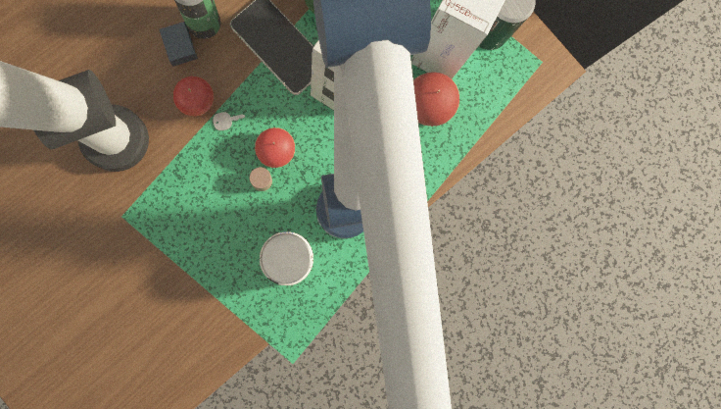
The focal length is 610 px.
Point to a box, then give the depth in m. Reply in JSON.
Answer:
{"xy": [460, 23], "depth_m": 0.787}

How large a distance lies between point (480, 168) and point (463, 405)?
0.62 meters

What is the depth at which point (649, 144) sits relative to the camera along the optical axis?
1.70 metres

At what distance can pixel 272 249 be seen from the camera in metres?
0.83

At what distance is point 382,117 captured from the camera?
43.0cm

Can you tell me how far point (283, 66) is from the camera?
0.96 metres

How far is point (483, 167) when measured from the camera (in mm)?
1654

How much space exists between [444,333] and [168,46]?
1.02 m

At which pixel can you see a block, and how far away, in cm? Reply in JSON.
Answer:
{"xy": [178, 43], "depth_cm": 93.3}

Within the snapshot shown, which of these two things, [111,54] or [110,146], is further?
[111,54]

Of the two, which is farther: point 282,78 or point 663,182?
point 663,182

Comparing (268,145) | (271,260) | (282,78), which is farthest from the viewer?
(282,78)

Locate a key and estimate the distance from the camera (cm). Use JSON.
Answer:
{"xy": [224, 121], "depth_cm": 94.9}

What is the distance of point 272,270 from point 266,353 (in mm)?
790

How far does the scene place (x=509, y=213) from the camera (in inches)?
64.90

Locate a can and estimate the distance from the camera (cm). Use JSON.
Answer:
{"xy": [195, 3], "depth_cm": 83.4}

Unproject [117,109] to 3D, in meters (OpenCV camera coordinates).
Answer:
(-0.365, -0.142, 0.905)

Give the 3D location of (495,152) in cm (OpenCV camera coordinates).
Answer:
(36.3, -14.0, 166.1)

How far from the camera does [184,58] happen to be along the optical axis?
3.075 feet

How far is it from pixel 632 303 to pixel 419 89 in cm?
106.6

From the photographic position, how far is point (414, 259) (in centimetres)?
45.4
